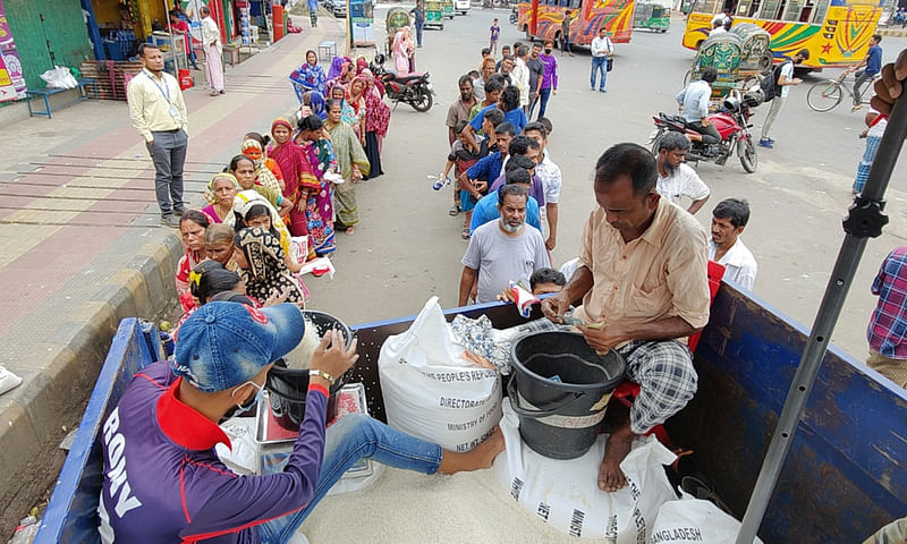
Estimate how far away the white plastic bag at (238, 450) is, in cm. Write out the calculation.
Edges: (237, 417), (237, 472)
Physical size ≈ 24.9 cm
Size in pixels = 472 - 417 = 55 px
Focal length ≈ 530 px
Distance = focal length · physical size / size in pixels = 530 · 24.9 / 55 = 239.9 cm
